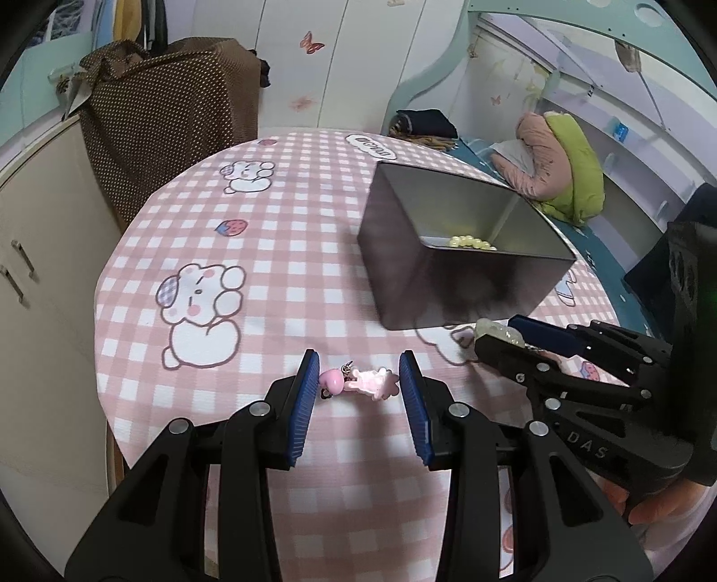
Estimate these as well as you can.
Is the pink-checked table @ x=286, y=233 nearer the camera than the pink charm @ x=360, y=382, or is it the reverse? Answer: Closer: the pink charm
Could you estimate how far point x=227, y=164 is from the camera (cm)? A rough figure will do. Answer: 28 cm.
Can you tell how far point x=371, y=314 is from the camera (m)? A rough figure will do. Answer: Around 0.18 m.
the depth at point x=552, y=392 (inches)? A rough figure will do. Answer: It's about 4 in away.
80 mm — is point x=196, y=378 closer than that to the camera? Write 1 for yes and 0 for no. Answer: 0
